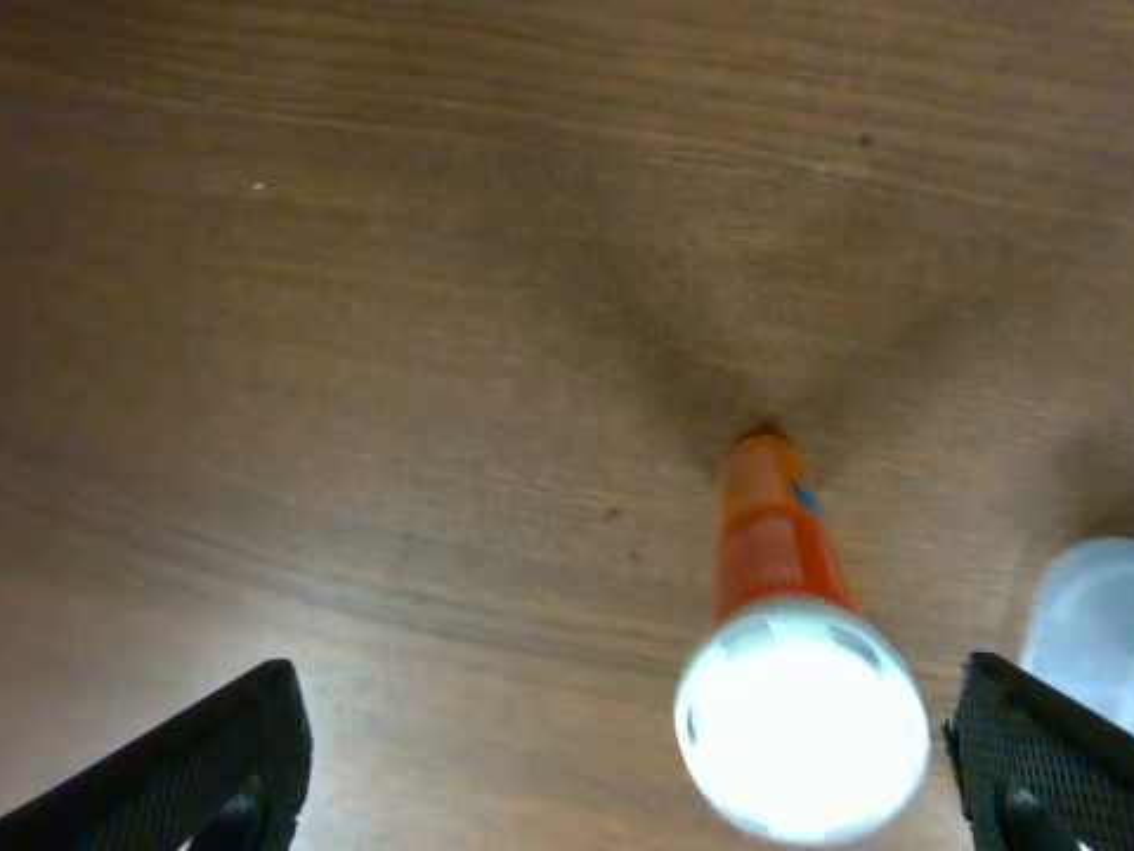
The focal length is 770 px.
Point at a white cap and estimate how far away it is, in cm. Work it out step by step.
Position in the image: (802, 719)
Opposite edges: (712, 804), (891, 647)
Span in the image = √((891 - 712)² + (804 - 647)²) = 238 px
True span ≈ 3.5 cm
Depth = focal length × true span / span in the image = 770 × 3.5 / 238 = 11.3 cm
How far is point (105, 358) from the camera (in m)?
0.264
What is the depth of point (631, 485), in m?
0.248
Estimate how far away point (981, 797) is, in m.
0.089
